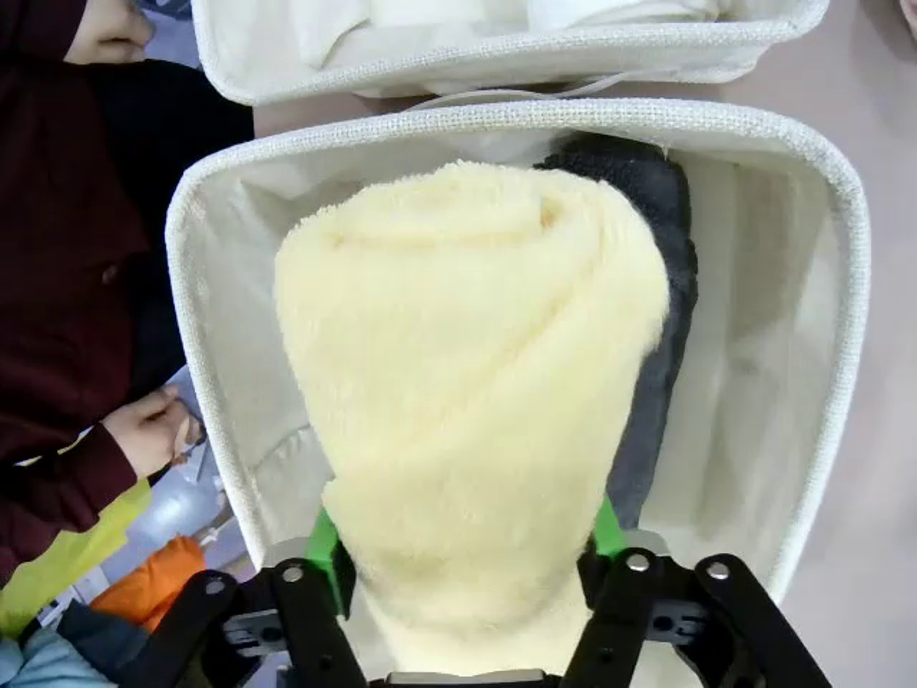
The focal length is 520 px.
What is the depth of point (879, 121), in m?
0.181
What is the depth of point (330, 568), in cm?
10.2
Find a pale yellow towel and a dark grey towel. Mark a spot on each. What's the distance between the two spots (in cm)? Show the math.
Pale yellow towel: pixel (473, 308), depth ~ 8.4 cm
Dark grey towel: pixel (635, 168), depth ~ 17.4 cm
Difference in the image plane ~ 8.6 cm
Depth difference = 17.4 - 8.4 = 9.0 cm
Total distance = sqrt(difference in the image plane**2 + depth difference**2) = sqrt(8.6**2 + 9.0**2) = 12.4 cm
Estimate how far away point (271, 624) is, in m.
0.089
